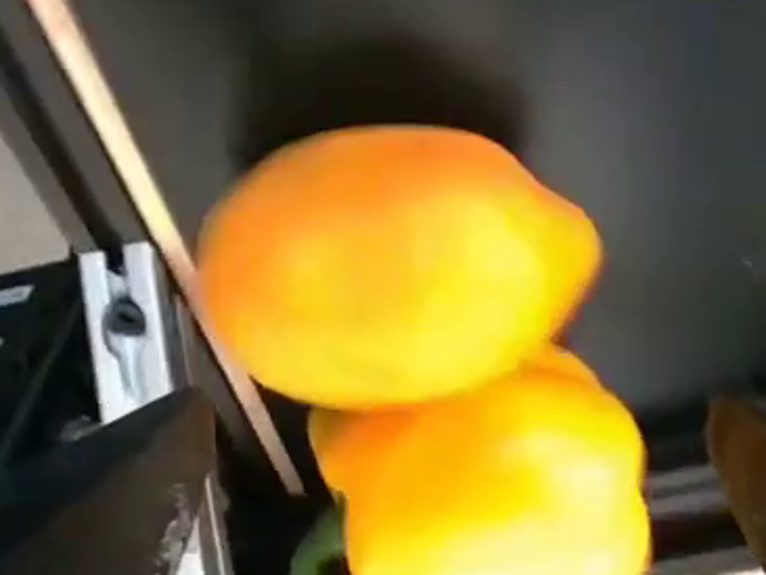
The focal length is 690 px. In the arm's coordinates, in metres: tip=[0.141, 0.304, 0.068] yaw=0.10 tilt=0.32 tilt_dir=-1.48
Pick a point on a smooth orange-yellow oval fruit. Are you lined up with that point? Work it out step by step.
Smooth orange-yellow oval fruit: at (384, 260)
Going straight down, the gripper lands at: (478, 328)
Gap right in the picture ≈ -0.018 m
Gap up in the picture ≈ 0.013 m
Picture right, in the arm's axes = (cos(yaw), sin(yaw)) = (cos(0.10), sin(0.10)) = (0.995, 0.100)
Picture up, in the arm's axes = (-sin(yaw), cos(yaw)) = (-0.100, 0.995)
Move = gap right × picture right + gap up × picture up = -0.018 × (0.995, 0.100) + 0.013 × (-0.100, 0.995) = (-0.019, 0.011) m
New position = tip + move = (0.141, 0.304) + (-0.019, 0.011) = (0.122, 0.315) m
Length of the move = √((-0.019)² + 0.011²) = 0.022 m
Lined up (within 0.02 m)? 0.022 ≥ 0.02, so no
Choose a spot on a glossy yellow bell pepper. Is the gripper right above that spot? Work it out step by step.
Glossy yellow bell pepper: at (478, 511)
Going straight down, the gripper lands at: (478, 328)
Gap right in the picture ≈ 0.002 m
Gap up in the picture ≈ -0.039 m
Picture right, in the arm's axes = (cos(yaw), sin(yaw)) = (cos(0.10), sin(0.10)) = (0.995, 0.100)
Picture up, in the arm's axes = (-sin(yaw), cos(yaw)) = (-0.100, 0.995)
Move = gap right × picture right + gap up × picture up = 0.002 × (0.995, 0.100) + (-0.039) × (-0.100, 0.995) = (0.006, -0.039) m
New position = tip + move = (0.141, 0.304) + (0.006, -0.039) = (0.147, 0.265) m
Length of the move = √(0.006² + (-0.039)²) = 0.039 m
Lined up (within 0.02 m)? 0.039 ≥ 0.02, so no
